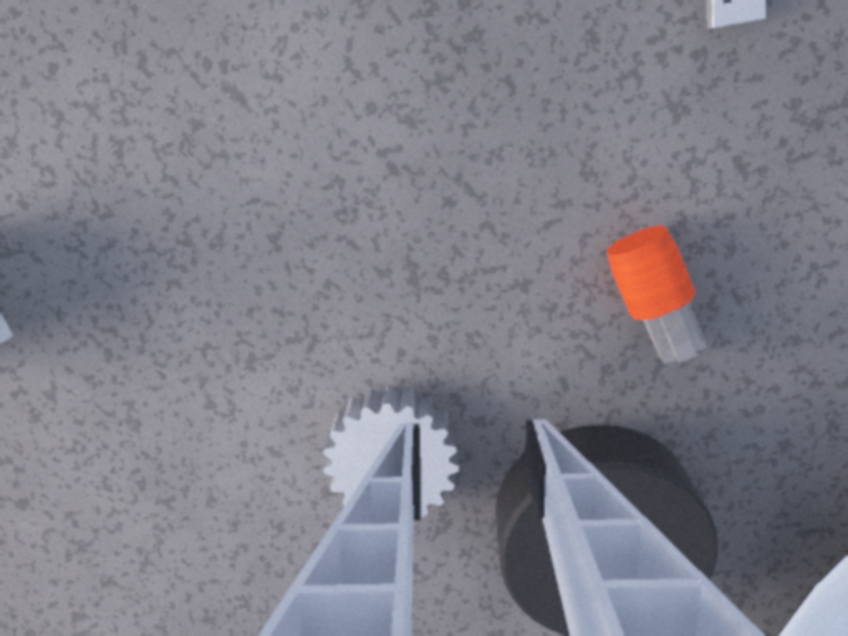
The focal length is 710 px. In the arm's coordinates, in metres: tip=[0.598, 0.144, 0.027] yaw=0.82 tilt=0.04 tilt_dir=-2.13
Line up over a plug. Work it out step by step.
Plug: at (658, 290)
Spot straight below the gripper: (470, 396)
Offset right in the image ≈ 0.047 m
Offset up in the image ≈ 0.036 m
Image right, in the arm's axes = (cos(yaw), sin(yaw)) = (cos(0.82), sin(0.82)) = (0.682, 0.731)
Image up, in the arm's axes = (-sin(yaw), cos(yaw)) = (-0.731, 0.682)
Move = offset right × image right + offset up × image up = 0.047 × (0.682, 0.731) + 0.036 × (-0.731, 0.682) = (0.006, 0.059) m
Goal = tip + move = (0.598, 0.144) + (0.006, 0.059) = (0.604, 0.203) m
Length of the move = √(0.006² + 0.059²) = 0.059 m
Already lined up (within 0.02 m)? 0.059 ≥ 0.02, so no
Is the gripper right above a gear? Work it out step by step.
Gear: at (375, 429)
Spot straight below the gripper: (470, 396)
Offset right in the image ≈ -0.026 m
Offset up in the image ≈ -0.004 m
Image right, in the arm's axes = (cos(yaw), sin(yaw)) = (cos(0.82), sin(0.82)) = (0.682, 0.731)
Image up, in the arm's axes = (-sin(yaw), cos(yaw)) = (-0.731, 0.682)
Move = offset right × image right + offset up × image up = -0.026 × (0.682, 0.731) + (-0.004) × (-0.731, 0.682) = (-0.015, -0.022) m
Goal = tip + move = (0.598, 0.144) + (-0.015, -0.022) = (0.583, 0.122) m
Length of the move = √((-0.015)² + (-0.022)²) = 0.027 m
Lined up (within 0.02 m)? 0.027 ≥ 0.02, so no
